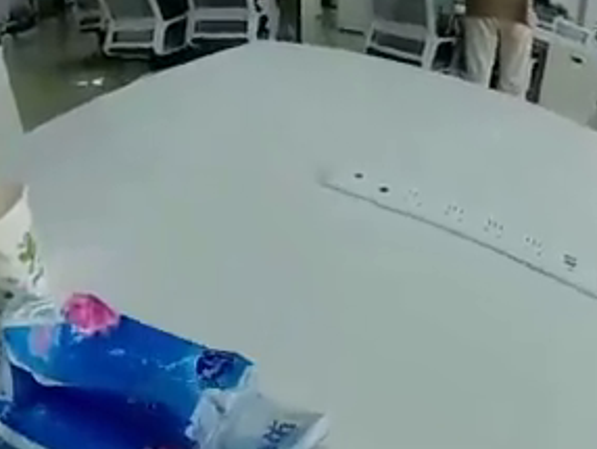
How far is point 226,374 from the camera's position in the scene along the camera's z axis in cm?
21.4

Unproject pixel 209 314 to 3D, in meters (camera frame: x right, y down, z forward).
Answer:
(-0.059, 0.059, 0.286)

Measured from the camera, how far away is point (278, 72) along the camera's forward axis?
2.577 feet

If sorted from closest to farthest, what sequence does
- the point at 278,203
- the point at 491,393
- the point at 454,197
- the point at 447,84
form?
the point at 491,393
the point at 278,203
the point at 454,197
the point at 447,84

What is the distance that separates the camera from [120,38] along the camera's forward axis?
2.833 meters

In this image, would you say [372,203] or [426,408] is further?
[372,203]

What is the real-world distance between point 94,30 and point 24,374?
477.5cm

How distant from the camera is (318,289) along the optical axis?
0.312m

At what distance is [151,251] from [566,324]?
338 mm

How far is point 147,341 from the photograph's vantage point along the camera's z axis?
0.767 ft

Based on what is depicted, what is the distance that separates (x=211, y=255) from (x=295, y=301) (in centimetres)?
7.9

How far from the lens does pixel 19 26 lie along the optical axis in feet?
14.889

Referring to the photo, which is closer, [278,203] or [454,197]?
[278,203]

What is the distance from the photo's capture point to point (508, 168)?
0.519m

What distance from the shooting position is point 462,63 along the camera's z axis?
247.4cm

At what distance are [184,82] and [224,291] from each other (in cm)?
53.7

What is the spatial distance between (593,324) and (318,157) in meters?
0.323

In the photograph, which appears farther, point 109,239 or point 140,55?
point 140,55

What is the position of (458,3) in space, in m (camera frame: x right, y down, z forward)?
(1.086, -1.504, 2.546)

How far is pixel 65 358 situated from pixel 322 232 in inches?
8.90

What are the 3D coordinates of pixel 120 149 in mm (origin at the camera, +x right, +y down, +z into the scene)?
(-209, -98, 500)

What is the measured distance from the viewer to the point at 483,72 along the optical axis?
2372mm

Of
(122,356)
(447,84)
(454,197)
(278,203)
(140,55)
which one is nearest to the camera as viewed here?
(122,356)
